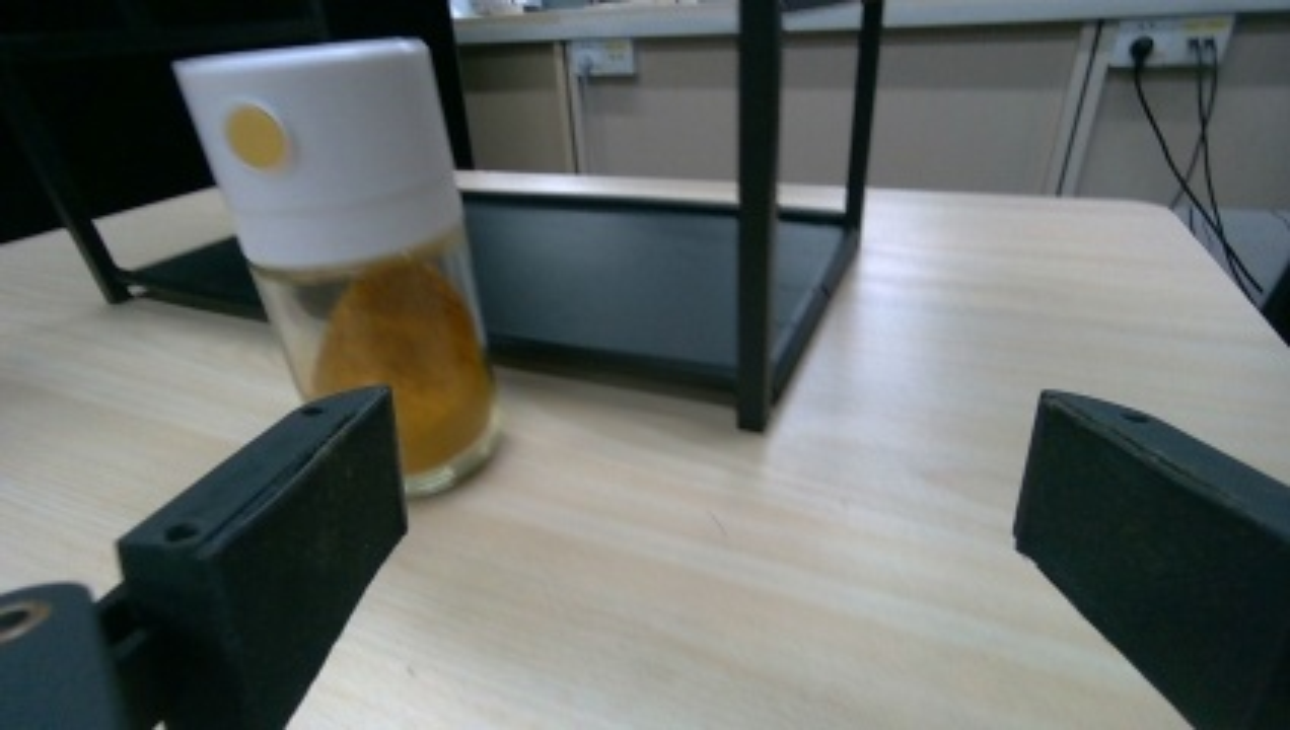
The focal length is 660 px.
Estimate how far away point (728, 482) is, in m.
0.248
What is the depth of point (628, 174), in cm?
177.7
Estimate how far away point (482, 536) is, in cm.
22.6
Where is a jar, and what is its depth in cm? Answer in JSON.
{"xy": [314, 114], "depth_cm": 18.8}
